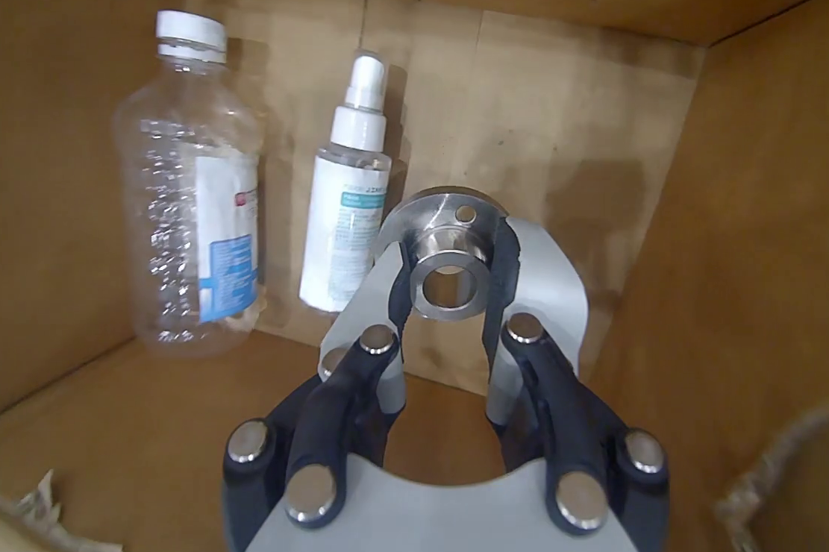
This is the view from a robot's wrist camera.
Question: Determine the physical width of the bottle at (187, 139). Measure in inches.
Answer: around 2.7 inches

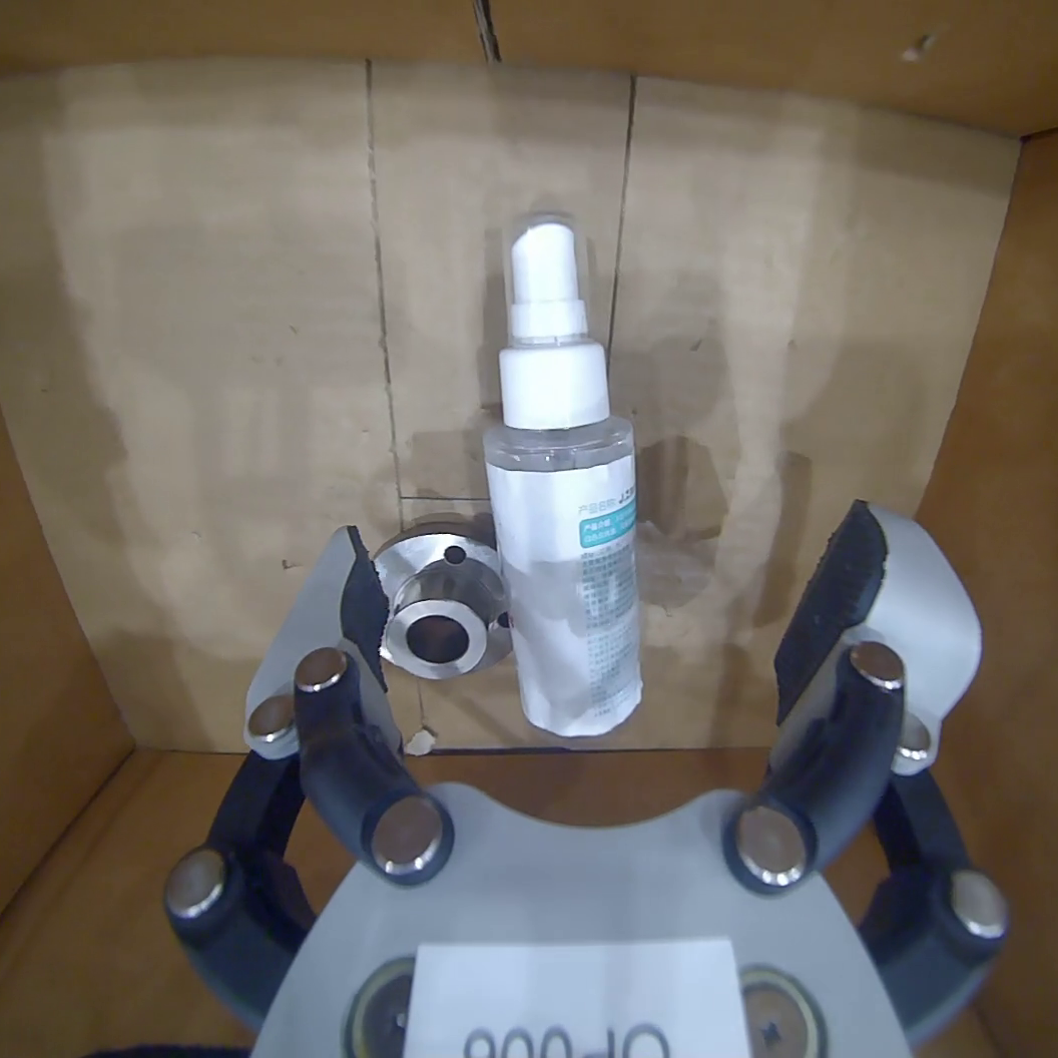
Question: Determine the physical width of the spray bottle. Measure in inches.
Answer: around 1.4 inches

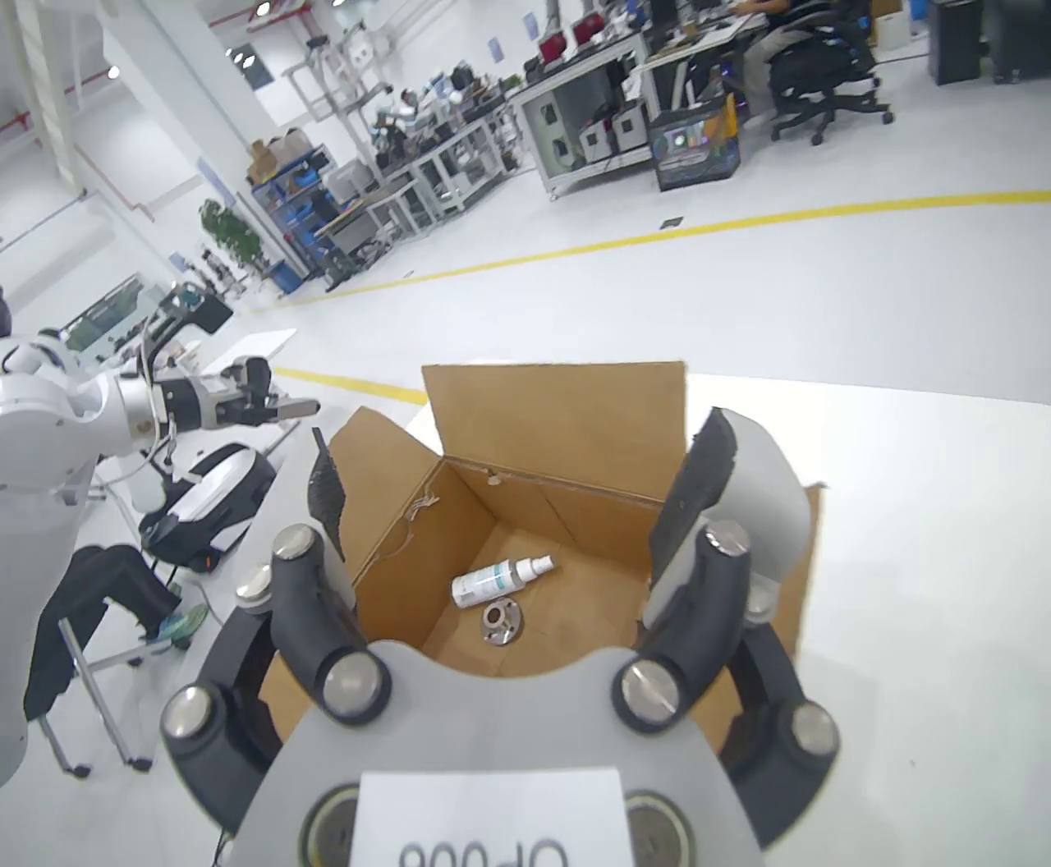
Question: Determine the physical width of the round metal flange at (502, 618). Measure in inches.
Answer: around 1.9 inches

